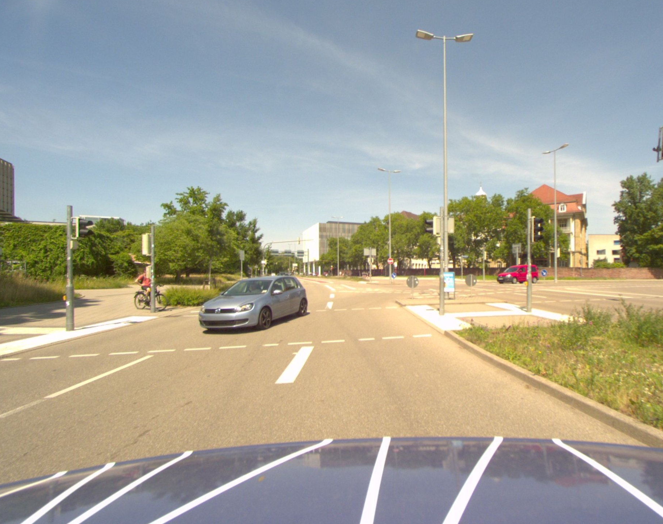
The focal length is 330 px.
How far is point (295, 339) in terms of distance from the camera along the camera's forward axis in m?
8.55

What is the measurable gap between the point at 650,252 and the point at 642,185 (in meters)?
15.2

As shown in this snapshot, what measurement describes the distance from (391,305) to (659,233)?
71334 millimetres

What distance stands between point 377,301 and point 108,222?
286 ft

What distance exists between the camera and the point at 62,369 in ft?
23.5

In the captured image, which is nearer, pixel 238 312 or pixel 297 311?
pixel 238 312

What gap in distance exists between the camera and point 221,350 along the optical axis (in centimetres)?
786

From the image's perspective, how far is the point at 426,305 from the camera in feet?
45.2

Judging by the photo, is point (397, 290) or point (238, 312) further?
point (397, 290)

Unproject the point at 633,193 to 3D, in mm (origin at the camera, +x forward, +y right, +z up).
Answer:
(62697, 66509, 15201)

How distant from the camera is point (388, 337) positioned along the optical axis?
8.16 metres

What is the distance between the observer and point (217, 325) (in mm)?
9117

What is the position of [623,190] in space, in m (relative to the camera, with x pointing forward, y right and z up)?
(64.93, 66.17, 16.23)

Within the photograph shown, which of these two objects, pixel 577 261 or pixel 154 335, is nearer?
pixel 154 335

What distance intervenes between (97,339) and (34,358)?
6.20 feet

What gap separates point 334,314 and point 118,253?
40.2 metres

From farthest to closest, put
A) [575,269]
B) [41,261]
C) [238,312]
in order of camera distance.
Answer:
1. [575,269]
2. [41,261]
3. [238,312]

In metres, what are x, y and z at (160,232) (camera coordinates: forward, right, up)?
(37.84, -16.96, 2.96)

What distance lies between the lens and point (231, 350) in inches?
306

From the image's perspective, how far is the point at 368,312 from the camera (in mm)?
12854

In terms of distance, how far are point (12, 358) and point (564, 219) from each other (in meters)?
89.0

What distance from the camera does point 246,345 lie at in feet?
26.9

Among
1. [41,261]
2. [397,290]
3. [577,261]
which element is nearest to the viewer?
[397,290]
